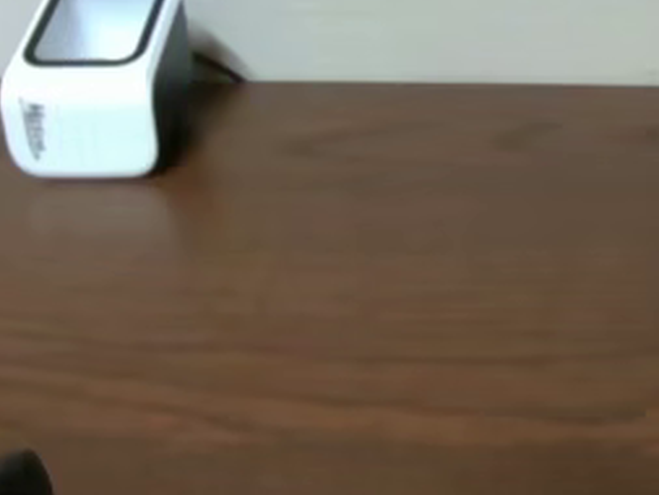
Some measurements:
(1) ok so pixel (386, 454) and pixel (587, 285), which one is further away from the camera in this shot
Solution: Pixel (587, 285)
(2) Estimate the true distance between pixel (644, 95) and pixel (501, 282).
Solution: 24.2 centimetres
(3) Determine whether pixel (501, 282) is positioned at a distance of less than 27 centimetres from the camera. (Y/N)
Solution: N
(4) How much farther off is pixel (451, 3) than pixel (6, 285)?
Solution: 12.8 centimetres
(5) Work out how far pixel (644, 95) is from the camera's viewpoint.
Solution: 55.6 centimetres
(6) From where this photo was taken, how far away is pixel (514, 110)?
Solution: 55.3 centimetres
